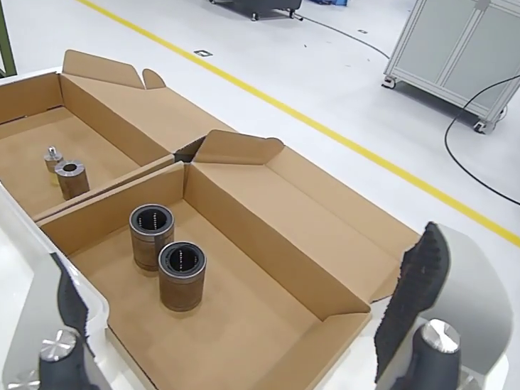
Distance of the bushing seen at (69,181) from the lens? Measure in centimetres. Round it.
46 cm

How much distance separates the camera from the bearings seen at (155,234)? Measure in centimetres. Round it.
39 cm

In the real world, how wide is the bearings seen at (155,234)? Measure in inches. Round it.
2 in

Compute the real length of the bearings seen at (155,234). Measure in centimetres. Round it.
9 cm

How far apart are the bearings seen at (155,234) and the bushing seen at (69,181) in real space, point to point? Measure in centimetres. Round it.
17 cm

